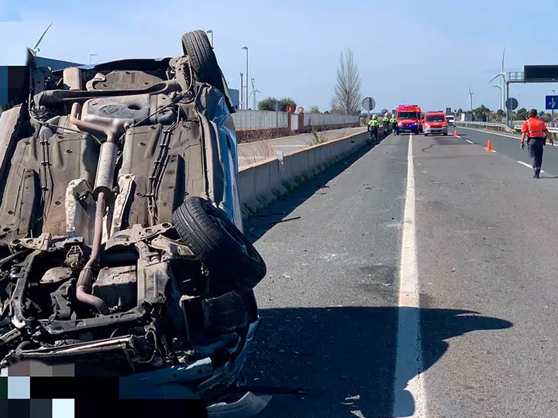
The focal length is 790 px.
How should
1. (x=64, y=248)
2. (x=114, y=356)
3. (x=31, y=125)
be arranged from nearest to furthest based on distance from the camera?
(x=114, y=356) → (x=64, y=248) → (x=31, y=125)

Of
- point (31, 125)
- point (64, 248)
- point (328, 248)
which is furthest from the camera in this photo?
point (328, 248)

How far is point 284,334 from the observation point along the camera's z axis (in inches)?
265

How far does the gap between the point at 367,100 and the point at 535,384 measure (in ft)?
189

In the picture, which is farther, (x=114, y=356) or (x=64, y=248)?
(x=64, y=248)

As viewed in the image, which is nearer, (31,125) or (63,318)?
(63,318)

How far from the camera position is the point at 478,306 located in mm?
7519

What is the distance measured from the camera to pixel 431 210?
579 inches

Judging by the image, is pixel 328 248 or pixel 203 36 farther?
pixel 328 248

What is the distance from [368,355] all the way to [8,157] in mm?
3039

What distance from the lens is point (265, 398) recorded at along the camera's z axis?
491cm

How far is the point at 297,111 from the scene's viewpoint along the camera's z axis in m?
69.9

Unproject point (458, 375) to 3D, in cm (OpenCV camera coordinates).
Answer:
(129, 119, 561)

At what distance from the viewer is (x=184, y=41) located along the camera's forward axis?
21.7 feet

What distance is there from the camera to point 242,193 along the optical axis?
1375 centimetres

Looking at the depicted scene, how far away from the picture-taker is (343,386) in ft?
17.9

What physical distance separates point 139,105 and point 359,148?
3833 centimetres

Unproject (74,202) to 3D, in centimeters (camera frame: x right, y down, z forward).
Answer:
(-136, -4, 533)

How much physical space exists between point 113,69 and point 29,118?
101 centimetres

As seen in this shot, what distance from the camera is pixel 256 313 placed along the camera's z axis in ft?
17.1

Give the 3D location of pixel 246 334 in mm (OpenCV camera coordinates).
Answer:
(-199, 776, 4909)

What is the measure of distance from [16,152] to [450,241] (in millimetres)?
6983

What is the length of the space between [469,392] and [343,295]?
9.55 ft
